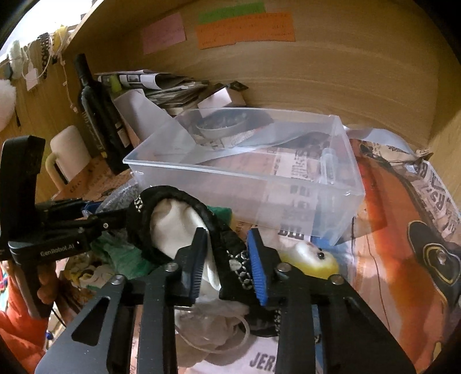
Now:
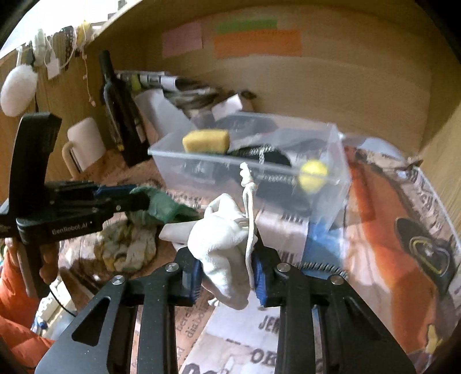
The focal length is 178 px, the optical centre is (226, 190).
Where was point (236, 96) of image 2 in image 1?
[225, 89]
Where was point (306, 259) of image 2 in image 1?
hidden
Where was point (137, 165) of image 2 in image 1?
[122, 173]
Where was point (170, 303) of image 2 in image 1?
on the gripper
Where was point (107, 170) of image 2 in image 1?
[93, 179]
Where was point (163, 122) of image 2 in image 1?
[146, 124]
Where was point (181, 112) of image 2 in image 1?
[164, 111]
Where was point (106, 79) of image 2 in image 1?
[83, 83]
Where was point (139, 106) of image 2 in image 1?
[119, 108]
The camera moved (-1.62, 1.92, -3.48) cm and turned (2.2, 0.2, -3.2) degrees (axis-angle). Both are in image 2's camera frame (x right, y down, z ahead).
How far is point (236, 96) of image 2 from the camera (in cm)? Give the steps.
In image 1: (225, 89)
Lens distortion: too large to triangulate
Estimated depth ≈ 32.9 cm
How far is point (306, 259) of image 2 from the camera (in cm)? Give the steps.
In image 1: hidden, so can't triangulate
Estimated depth ≈ 16.0 cm
